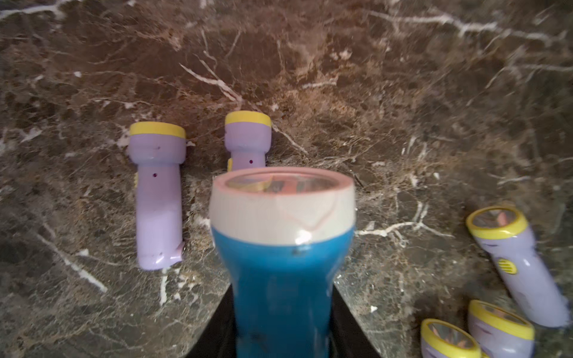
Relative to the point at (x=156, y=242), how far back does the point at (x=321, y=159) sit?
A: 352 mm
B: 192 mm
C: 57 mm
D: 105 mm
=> C
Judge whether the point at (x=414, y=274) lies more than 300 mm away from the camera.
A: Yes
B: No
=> B
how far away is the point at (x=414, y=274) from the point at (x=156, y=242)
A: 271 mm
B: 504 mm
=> A
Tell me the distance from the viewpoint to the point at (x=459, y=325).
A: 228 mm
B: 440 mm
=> A
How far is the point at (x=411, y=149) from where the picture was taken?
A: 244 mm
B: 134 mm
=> A
